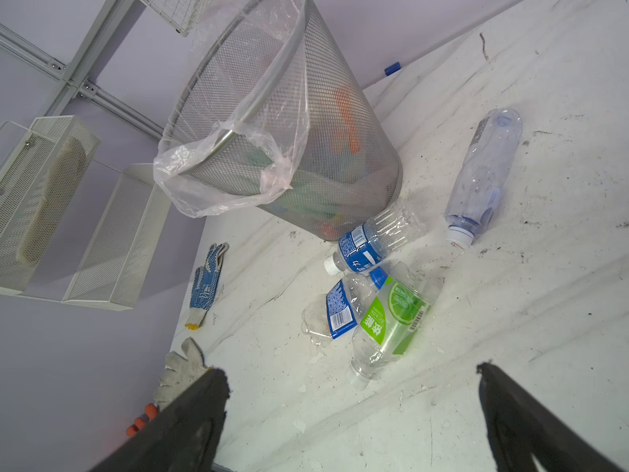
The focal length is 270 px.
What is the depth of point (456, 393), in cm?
31.1
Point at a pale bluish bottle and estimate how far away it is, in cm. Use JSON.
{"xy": [475, 197], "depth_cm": 33.5}
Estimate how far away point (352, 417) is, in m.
0.368
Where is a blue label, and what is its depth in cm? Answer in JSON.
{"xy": [357, 251], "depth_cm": 39.4}
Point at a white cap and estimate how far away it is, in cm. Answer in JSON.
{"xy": [459, 238], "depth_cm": 33.4}
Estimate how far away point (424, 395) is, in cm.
32.8
